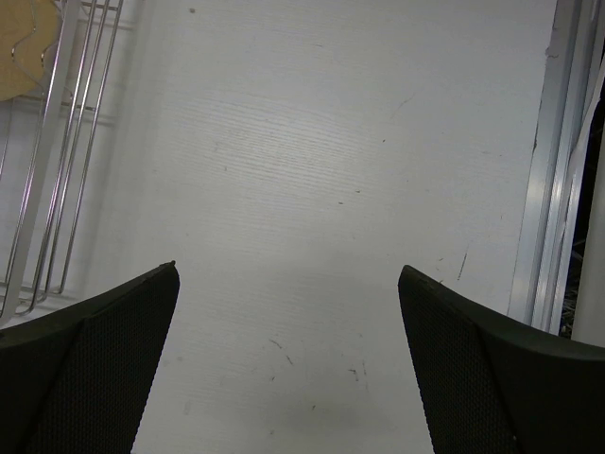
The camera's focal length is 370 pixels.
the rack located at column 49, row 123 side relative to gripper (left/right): left
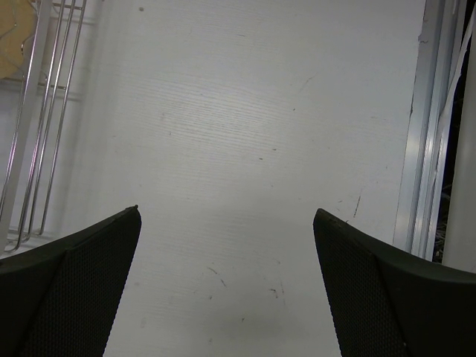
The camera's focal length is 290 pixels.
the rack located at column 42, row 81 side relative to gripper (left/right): left
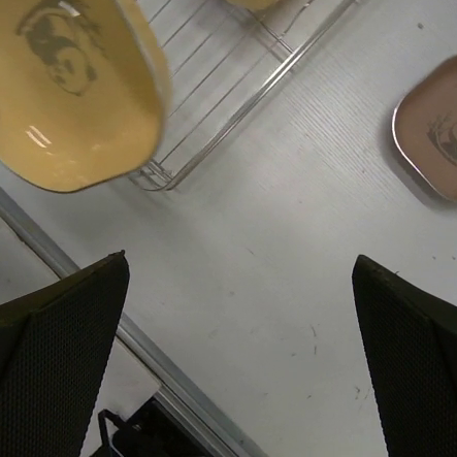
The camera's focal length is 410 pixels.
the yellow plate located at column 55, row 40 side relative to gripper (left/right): left
